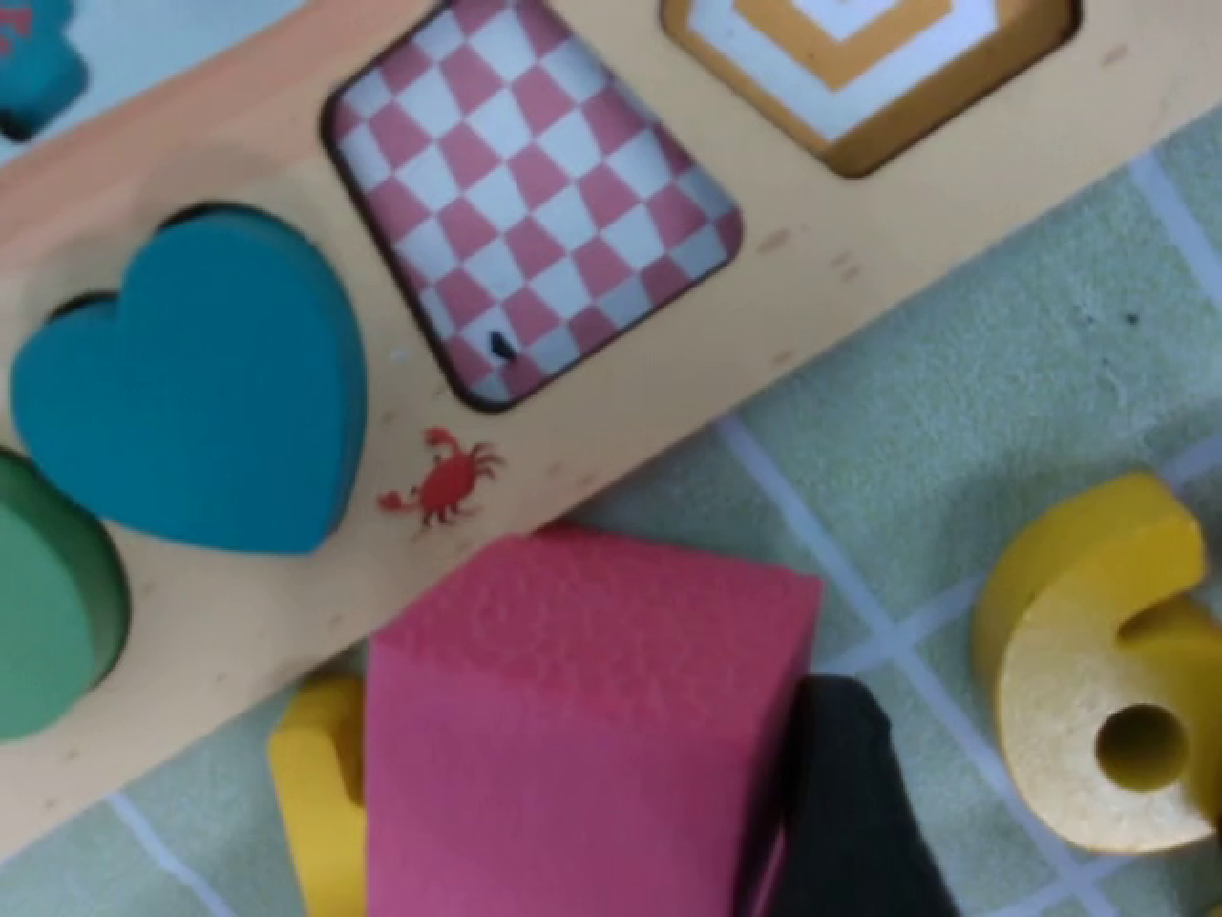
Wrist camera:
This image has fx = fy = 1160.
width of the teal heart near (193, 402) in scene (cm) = 3.6
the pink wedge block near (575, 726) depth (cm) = 9.4
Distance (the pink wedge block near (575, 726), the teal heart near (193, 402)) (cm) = 5.2
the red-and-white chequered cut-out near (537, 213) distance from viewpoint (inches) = 4.6
